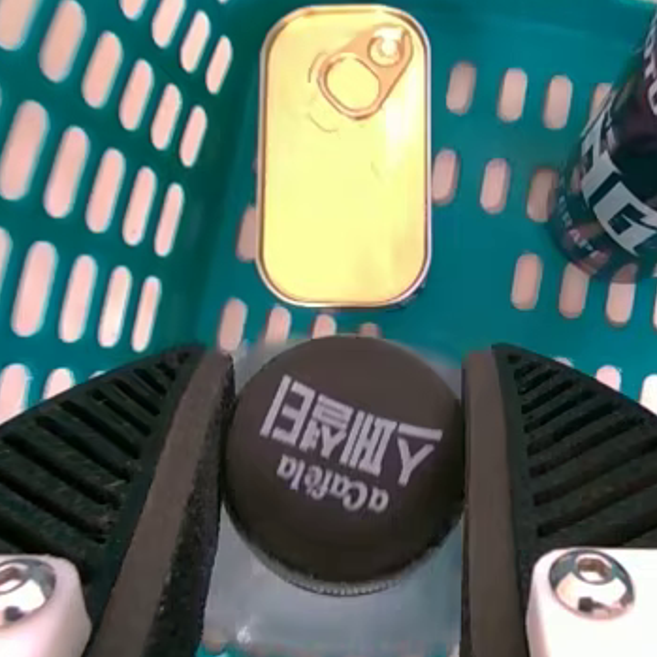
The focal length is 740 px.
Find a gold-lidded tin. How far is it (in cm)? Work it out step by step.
Location: (345, 100)
Endpoints: (344, 6), (344, 307)
Size in the image = 307 - 6 = 301 px
Physical size: about 10.1 cm
Distance from the camera = focal length * physical size / size in the image = 740 * 10.1 / 301 = 24.8 cm
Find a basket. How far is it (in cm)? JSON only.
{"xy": [34, 31], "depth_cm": 18.0}
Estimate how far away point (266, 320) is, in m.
0.286
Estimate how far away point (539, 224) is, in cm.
28.3
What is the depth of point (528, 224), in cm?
28.3
